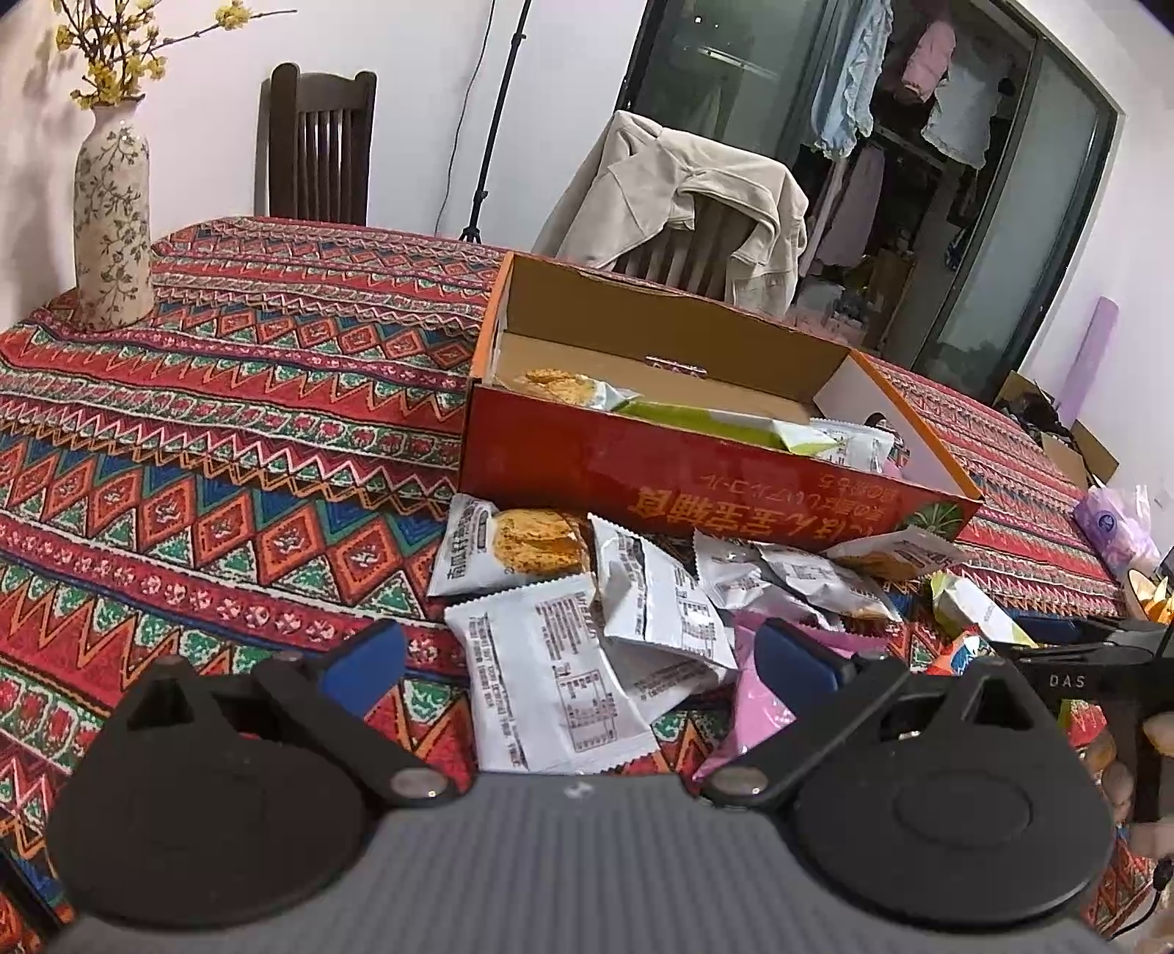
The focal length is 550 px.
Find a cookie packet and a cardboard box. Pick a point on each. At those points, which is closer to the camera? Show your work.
Cookie packet: at (548, 700), depth ≈ 17.9 cm
Cardboard box: at (658, 343), depth ≈ 45.8 cm
Depths: 17.9 < 45.8
Closer: cookie packet
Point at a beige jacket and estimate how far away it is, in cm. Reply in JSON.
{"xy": [637, 183], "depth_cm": 105.7}
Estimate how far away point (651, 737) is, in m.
0.185
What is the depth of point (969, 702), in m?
0.068
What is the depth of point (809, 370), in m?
0.479
